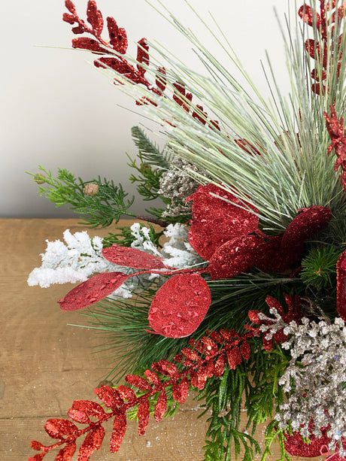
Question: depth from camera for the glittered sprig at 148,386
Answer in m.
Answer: Depth: 0.577 m.

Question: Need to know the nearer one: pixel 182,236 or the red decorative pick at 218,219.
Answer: That's the red decorative pick at 218,219.

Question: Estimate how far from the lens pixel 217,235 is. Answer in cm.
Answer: The depth is 61.2 cm.

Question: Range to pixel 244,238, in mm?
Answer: 599 mm, roughly.

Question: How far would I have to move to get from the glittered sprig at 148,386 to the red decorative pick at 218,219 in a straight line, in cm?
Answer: That's roughly 16.6 cm.

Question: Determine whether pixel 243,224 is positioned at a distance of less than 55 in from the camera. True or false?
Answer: true

